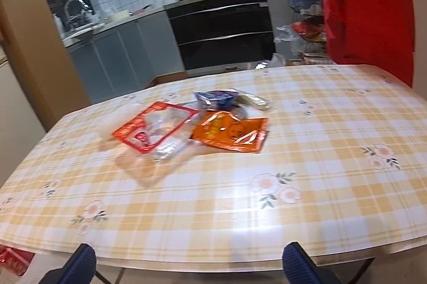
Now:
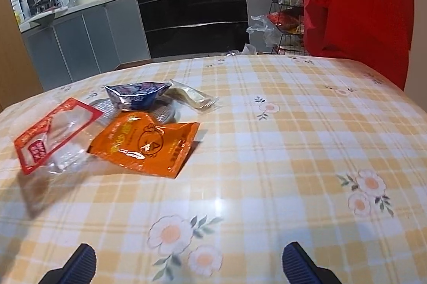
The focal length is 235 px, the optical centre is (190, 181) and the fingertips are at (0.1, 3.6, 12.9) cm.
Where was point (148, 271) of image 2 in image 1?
[256, 204]
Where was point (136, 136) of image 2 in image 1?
[225, 128]
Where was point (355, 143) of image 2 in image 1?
[371, 128]
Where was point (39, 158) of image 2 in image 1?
[147, 144]
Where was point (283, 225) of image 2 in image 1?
[331, 175]
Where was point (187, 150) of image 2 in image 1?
[263, 136]
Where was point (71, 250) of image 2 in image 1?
[194, 202]
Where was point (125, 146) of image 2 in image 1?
[218, 134]
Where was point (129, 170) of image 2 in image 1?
[224, 150]
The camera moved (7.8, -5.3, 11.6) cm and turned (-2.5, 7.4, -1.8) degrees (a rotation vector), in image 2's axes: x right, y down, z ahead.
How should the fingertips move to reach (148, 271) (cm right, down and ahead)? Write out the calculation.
Same point in image 1: (256, 204)
Lens distortion: too large to triangulate
Depth by eye ≈ 17.7 cm
Right of the camera ≈ -3.3 cm
Down from the camera ≈ 7.3 cm
Offset = (right, down, depth) - fingertips = (-3.3, 7.3, 17.7) - (0.1, 3.6, 12.9) = (-3.4, 3.7, 4.8) cm
If I closed now, would that point be between the fingertips? no
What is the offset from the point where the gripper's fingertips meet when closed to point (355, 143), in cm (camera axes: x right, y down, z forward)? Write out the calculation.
Same point in image 1: (371, 128)
Lens distortion: too large to triangulate
Depth by eye ≈ 24.0 cm
Right of the camera ≈ 20.9 cm
Down from the camera ≈ -4.8 cm
Offset = (right, down, depth) - fingertips = (20.9, -4.8, 24.0) - (0.1, 3.6, 12.9) = (20.8, -8.4, 11.1) cm
If I closed now, would that point be between the fingertips? no
